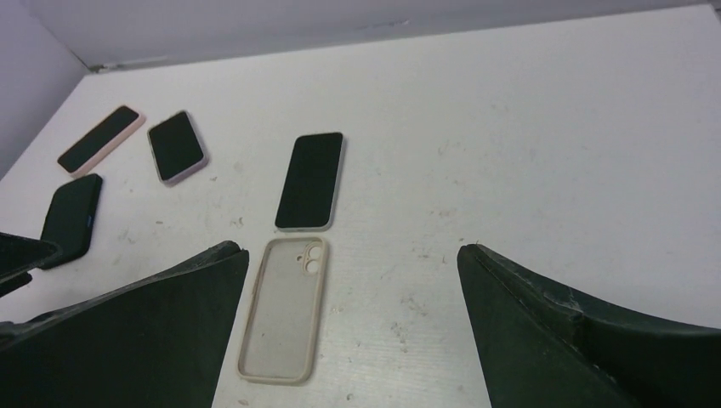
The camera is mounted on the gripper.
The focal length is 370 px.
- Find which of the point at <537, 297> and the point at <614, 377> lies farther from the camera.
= point at <537, 297>
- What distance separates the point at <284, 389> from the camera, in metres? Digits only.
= 0.342
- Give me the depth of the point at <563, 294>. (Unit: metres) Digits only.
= 0.088
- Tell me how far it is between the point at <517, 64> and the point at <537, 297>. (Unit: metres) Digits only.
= 0.502
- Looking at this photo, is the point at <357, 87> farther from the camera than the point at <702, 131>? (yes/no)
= yes
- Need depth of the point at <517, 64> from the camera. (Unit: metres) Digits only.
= 0.505
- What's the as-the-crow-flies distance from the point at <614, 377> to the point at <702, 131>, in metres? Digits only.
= 0.470
